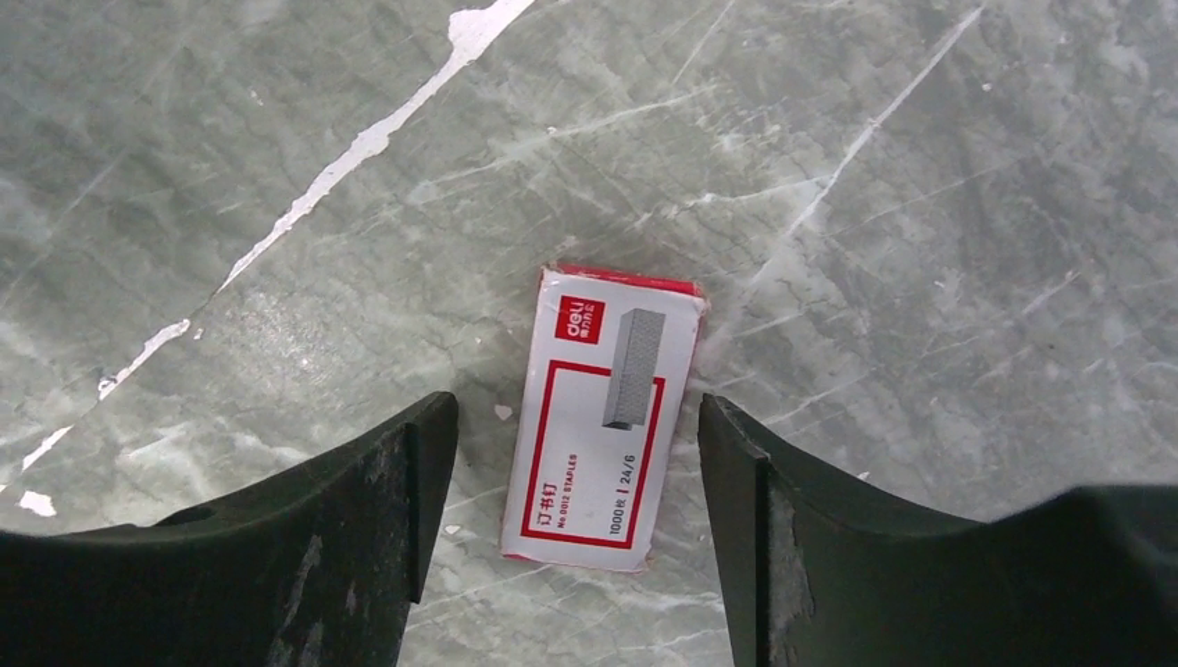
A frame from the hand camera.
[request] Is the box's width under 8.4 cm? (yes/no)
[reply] yes
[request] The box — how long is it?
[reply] 7.5 cm
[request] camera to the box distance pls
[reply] 14.3 cm
